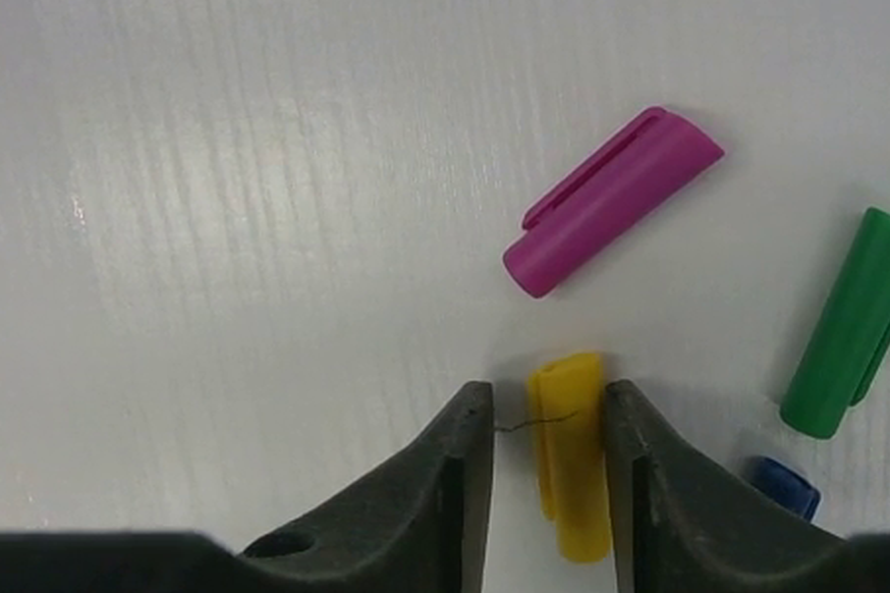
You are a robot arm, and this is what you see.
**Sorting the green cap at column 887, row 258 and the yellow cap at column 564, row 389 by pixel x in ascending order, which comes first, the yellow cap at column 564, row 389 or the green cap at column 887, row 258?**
The yellow cap.

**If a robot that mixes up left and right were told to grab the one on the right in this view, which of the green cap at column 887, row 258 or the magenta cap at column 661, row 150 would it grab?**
The magenta cap.

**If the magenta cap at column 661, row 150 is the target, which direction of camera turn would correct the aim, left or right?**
Right.

